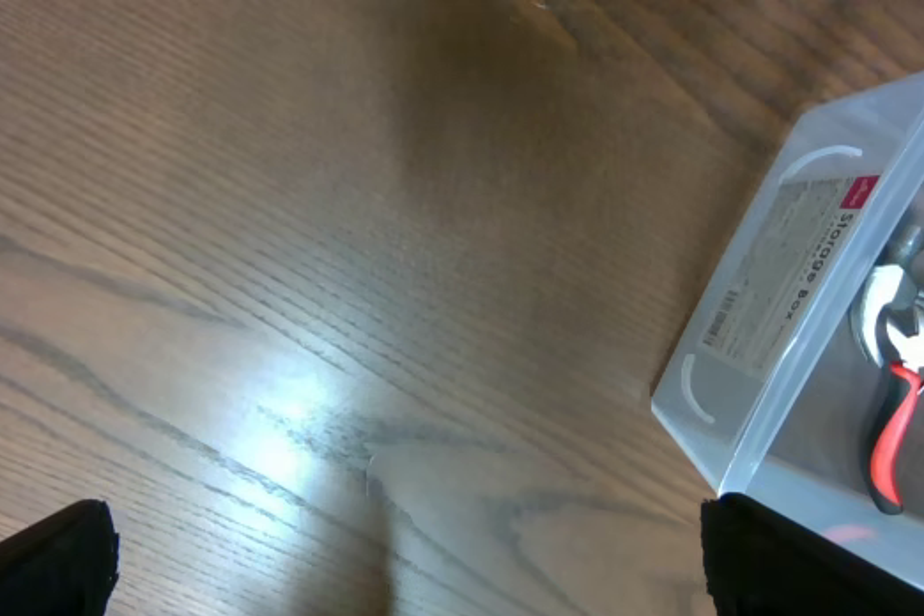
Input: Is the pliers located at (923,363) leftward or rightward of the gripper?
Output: Right.
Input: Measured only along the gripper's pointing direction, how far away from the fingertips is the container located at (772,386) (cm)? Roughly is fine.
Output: Approx. 9 cm.
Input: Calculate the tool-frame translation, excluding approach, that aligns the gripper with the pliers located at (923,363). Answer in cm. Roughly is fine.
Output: Right by 24 cm, down by 7 cm.
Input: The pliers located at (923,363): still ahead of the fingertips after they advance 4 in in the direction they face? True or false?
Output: True.
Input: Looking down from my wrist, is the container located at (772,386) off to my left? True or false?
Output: False.
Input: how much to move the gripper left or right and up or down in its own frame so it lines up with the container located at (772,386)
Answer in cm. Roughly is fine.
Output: Right by 12 cm, down by 3 cm.
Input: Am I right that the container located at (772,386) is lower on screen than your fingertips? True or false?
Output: False.
